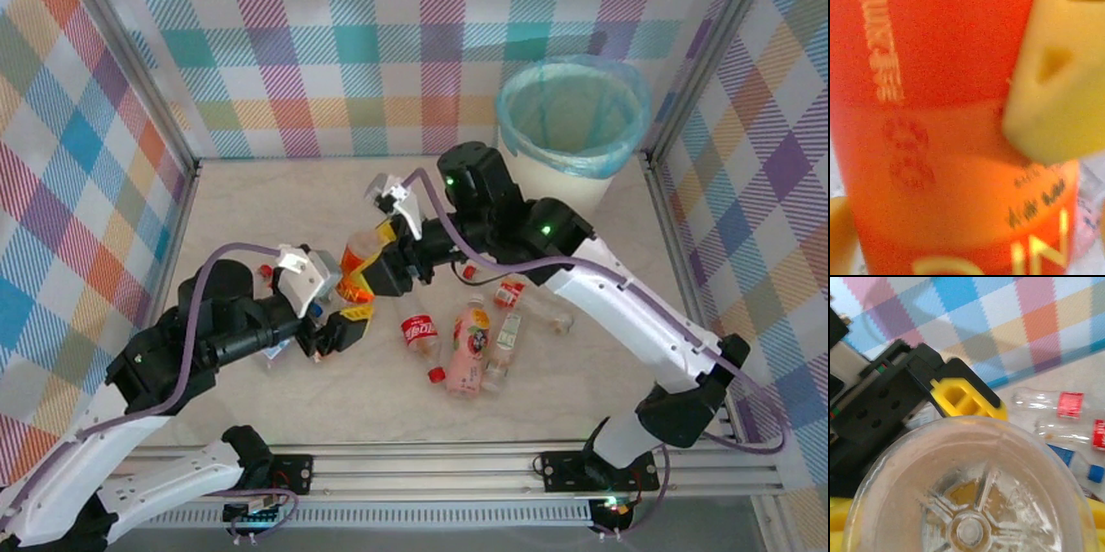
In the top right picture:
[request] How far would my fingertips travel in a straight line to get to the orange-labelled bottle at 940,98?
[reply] About 53 mm.
